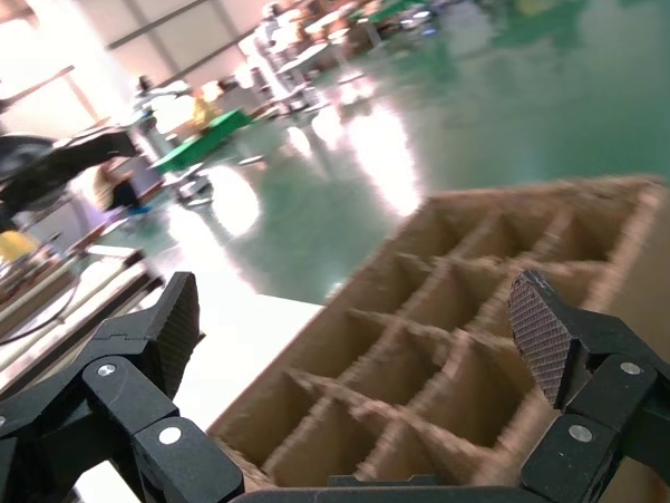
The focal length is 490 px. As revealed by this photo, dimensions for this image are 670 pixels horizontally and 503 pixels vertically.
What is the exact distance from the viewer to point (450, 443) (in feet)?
1.106

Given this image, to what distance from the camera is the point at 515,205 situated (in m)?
0.544

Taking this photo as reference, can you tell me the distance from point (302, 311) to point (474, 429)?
2.469 ft

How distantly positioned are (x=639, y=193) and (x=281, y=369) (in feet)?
1.221

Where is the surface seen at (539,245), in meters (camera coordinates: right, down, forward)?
(0.220, -0.006, 0.532)

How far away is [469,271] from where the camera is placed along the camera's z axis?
0.504 m

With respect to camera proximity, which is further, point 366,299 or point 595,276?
point 366,299

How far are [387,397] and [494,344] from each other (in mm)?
116

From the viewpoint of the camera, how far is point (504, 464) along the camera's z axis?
0.289m

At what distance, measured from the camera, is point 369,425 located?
1.328 ft

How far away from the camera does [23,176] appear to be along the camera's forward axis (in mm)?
395

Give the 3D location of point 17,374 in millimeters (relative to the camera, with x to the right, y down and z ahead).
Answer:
(-927, 358, 1371)

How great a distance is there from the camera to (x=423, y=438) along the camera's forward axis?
35.9 centimetres

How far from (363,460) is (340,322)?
150 mm

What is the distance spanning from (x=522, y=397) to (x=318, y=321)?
213 mm

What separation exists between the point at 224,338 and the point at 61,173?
2.750 ft

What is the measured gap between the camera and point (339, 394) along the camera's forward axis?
43.3 centimetres

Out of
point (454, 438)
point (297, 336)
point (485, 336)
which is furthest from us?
point (297, 336)

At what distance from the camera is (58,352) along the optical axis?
4.686 feet

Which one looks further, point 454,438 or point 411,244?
point 411,244

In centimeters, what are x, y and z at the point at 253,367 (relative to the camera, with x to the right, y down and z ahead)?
(-17.5, 24.8, 103.1)

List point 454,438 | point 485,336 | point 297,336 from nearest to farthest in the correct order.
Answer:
point 454,438 < point 485,336 < point 297,336
